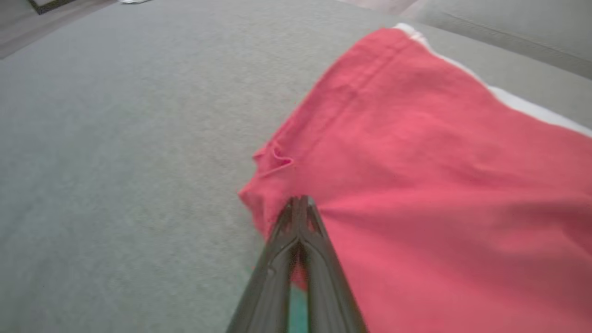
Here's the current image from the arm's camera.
Say the depth of the spot at pixel column 481, row 22.
Depth: 34.4 centimeters.
The spot at pixel column 170, row 253 and the spot at pixel column 271, row 64: which of them is farther from the lens?
Looks like the spot at pixel column 271, row 64.
Say the depth of the spot at pixel column 341, row 104.
Depth: 11.2 centimeters.
Which one is closer to the lens, the spot at pixel column 201, row 76 or the spot at pixel column 122, row 148, in this image?
It looks like the spot at pixel column 122, row 148 is nearer.
How far away from the viewer does the spot at pixel column 437, row 145 sit?
About 10.0 centimeters from the camera.
